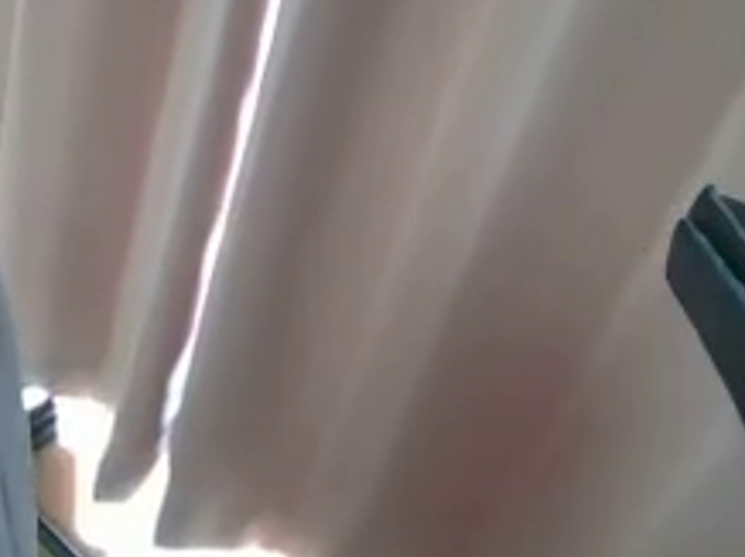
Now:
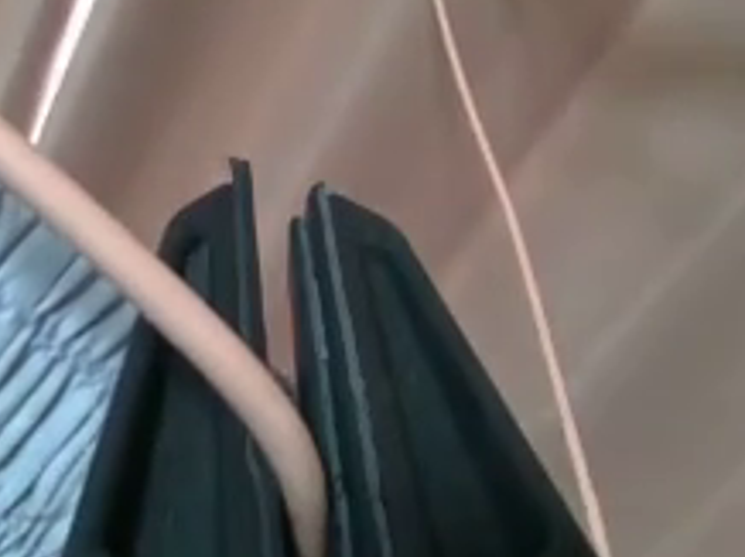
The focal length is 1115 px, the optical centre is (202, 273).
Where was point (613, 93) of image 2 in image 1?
out of view
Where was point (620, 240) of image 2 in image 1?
out of view
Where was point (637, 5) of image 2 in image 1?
out of view
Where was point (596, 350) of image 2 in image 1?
out of view
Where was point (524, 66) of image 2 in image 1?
out of view
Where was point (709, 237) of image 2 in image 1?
out of view
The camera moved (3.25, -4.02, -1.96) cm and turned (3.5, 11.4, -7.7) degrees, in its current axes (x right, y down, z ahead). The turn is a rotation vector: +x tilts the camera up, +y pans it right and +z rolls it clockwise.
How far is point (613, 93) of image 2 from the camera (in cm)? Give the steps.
Same point in image 1: out of view, so can't triangulate
Depth by eye ≈ 56.4 cm
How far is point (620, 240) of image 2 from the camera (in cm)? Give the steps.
Same point in image 1: out of view, so can't triangulate
Depth by eye ≈ 59.2 cm
